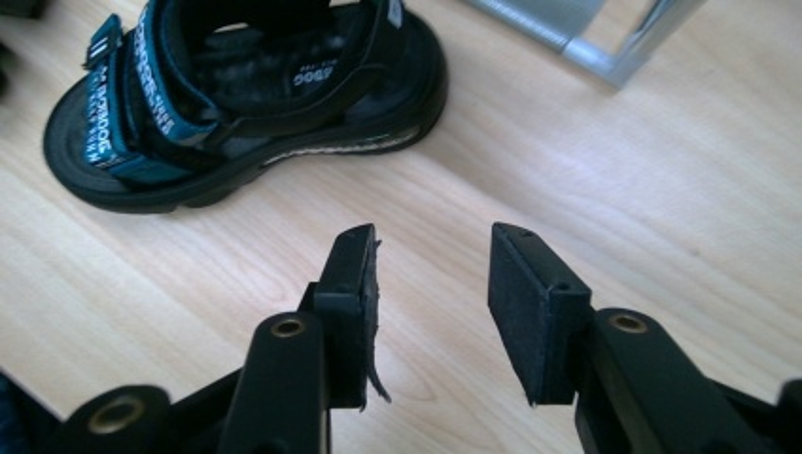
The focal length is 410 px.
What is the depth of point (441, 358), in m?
0.201
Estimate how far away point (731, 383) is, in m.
0.191
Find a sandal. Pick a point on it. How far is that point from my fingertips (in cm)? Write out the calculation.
Where the fingertips would meet: at (432, 250), depth ≈ 11.2 cm
Sandal: at (243, 84), depth ≈ 20.0 cm
Forward = object depth - fingertip depth = 20.0 - 11.2 = 8.8 cm
Right of the fingertips ≈ -8.6 cm
Down from the fingertips ≈ -7.6 cm
Total distance = √(forward² + right² + down²) = √(8.8² + (-8.6)² + (-7.6)²) = 14.5 cm
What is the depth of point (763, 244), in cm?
19.8
